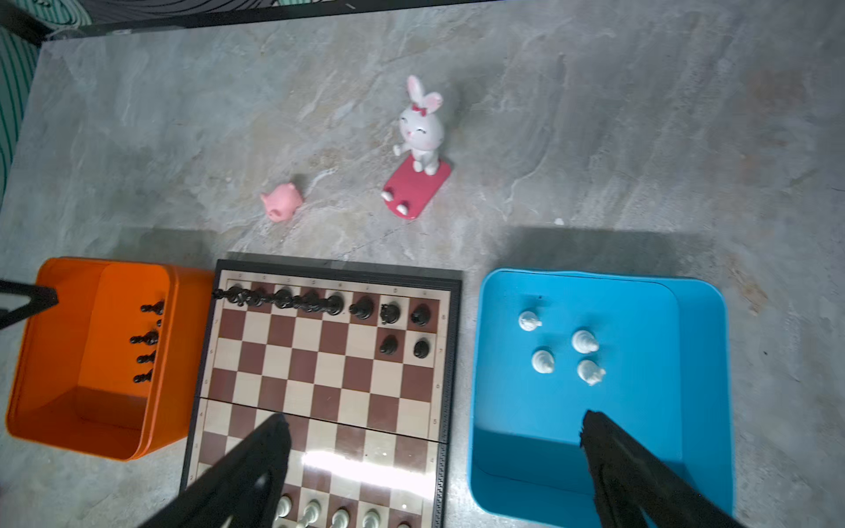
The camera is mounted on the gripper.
To get the orange tray @ <80, 408> out of the picture by the longest sideways route, do I slide it left or right?
A) right
B) left
A) right
Should a centred tool travel towards or away from the right side of the frame to grab the orange tray @ <80, 408>?
A) away from
B) towards
A) away from
